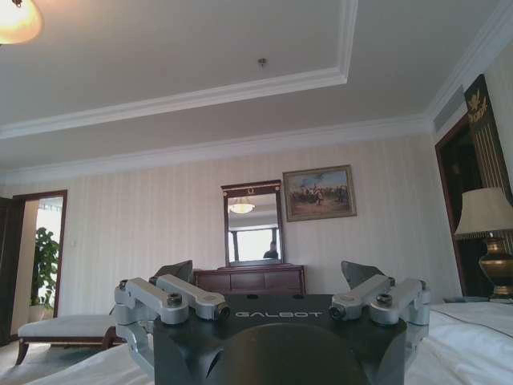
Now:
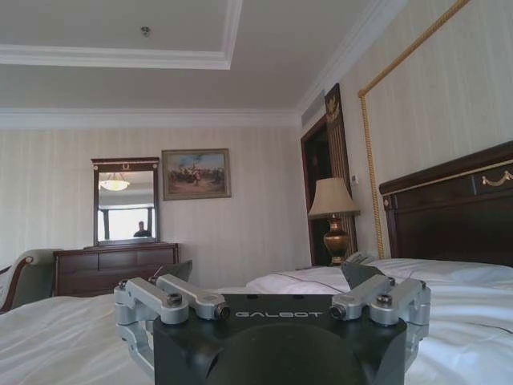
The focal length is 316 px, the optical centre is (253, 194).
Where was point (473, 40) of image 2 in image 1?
out of view
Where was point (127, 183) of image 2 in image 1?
[252, 206]
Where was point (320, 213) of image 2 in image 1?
[470, 232]
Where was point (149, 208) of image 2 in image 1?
[274, 229]
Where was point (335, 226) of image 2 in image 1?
[495, 248]
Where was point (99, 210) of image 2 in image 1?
[229, 232]
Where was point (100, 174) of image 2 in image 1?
[229, 199]
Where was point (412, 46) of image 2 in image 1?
out of view
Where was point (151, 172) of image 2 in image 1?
[273, 195]
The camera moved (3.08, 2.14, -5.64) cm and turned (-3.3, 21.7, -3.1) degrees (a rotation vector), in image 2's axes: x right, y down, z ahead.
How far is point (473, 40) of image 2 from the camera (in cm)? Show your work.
Same point in image 1: out of view, so can't triangulate
Depth by eye ≈ 149.2 cm
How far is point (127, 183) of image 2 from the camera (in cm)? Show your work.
Same point in image 1: (252, 206)
Lens distortion: small
Without the rotation = (252, 206) rotated by (3.3, -21.7, 3.1) degrees = (126, 184)
Parallax in x = 126 - 127 = -1 px, too small to triangulate
Depth by eye ≈ 348.7 cm
